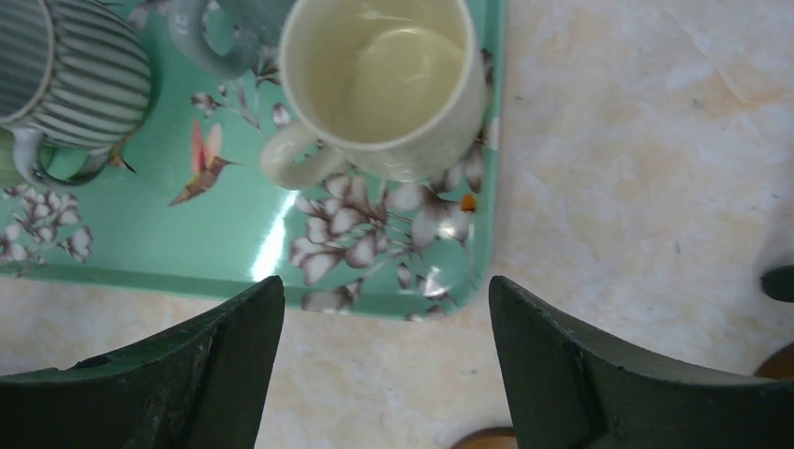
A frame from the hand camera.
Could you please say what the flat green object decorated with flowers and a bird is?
A serving tray
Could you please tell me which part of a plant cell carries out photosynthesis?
Photosynthesis takes place in the chloroplasts.
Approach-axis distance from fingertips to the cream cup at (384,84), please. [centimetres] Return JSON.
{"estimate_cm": 16.0}
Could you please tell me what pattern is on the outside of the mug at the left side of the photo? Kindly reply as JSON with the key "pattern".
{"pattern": "stripes"}
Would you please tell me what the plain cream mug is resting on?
The plain cream mug is resting on the green tray.
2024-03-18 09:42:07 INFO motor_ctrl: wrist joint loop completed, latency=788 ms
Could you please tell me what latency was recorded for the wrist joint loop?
The recorded latency was 788 ms.
